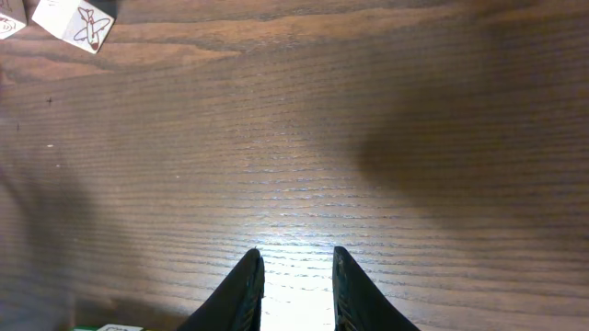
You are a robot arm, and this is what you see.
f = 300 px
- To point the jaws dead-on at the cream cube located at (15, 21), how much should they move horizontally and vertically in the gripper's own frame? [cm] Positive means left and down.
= (+21.7, -7.6)
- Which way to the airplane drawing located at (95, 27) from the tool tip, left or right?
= left
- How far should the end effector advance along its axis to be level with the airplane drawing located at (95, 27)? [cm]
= 15.7
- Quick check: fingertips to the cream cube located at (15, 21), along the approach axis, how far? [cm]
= 18.4
